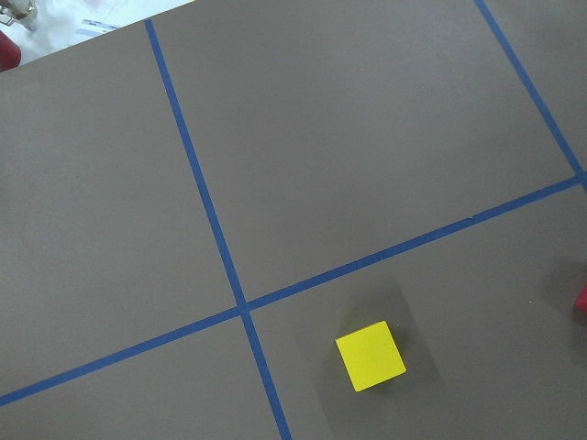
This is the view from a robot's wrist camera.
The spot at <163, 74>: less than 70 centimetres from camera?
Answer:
Yes
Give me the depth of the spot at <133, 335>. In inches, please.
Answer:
18.5
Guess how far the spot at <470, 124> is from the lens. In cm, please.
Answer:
49.9
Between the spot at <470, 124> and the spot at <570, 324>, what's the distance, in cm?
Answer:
24.3
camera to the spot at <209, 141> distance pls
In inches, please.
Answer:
20.4
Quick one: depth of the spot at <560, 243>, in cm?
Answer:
45.9
